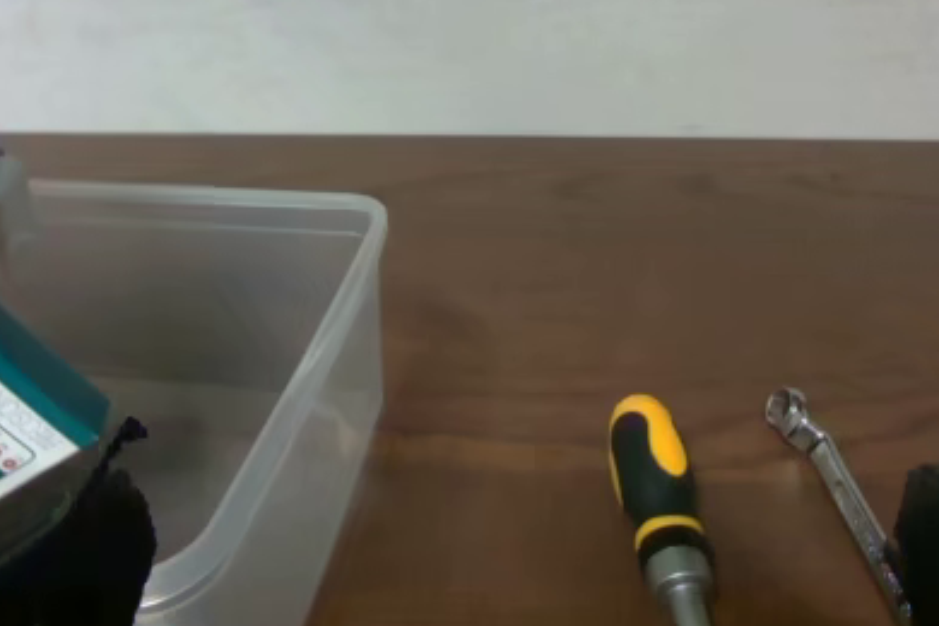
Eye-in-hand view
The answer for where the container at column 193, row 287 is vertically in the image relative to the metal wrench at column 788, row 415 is up.
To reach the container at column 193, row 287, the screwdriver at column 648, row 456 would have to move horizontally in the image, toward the left.
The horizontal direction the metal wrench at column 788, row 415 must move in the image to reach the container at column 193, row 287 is left.
